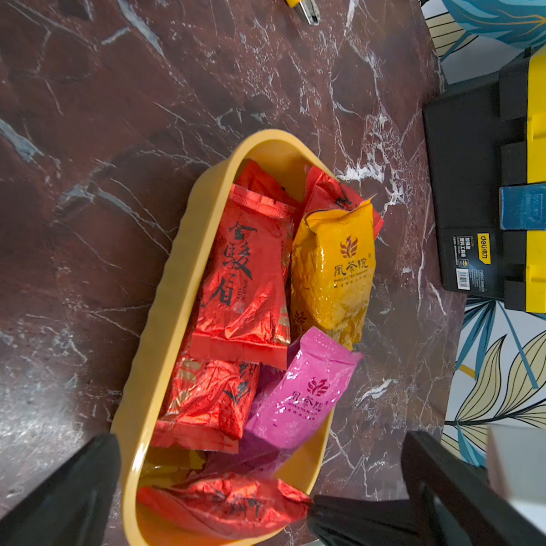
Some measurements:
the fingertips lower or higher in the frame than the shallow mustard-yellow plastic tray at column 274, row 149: lower
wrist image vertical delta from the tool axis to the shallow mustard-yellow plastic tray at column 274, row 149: up 6.5 cm
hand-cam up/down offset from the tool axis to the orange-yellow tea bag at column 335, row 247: up 1.8 cm
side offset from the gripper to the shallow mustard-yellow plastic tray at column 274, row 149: right 1.0 cm
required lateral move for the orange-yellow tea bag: right
